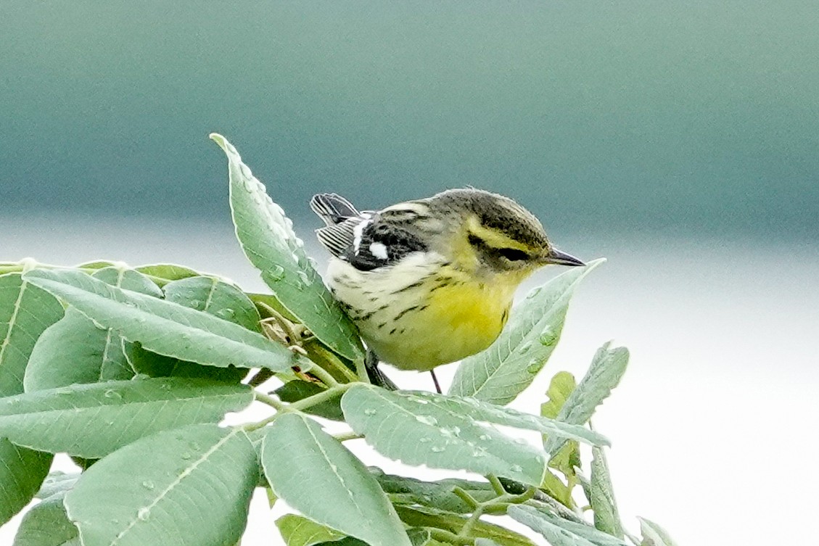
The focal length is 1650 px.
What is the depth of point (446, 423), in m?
0.29
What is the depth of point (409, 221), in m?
0.46
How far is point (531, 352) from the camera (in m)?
0.33
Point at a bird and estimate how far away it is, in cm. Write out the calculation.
Location: (431, 271)
Endpoints: (325, 283), (578, 259)
Span in pixels = sqrt((578 - 325)^2 + (283 - 259)^2) = 254 px
Physical span: about 6.8 cm
Depth = focal length * physical span / span in pixels = 1650 * 6.8 / 254 = 44.2 cm
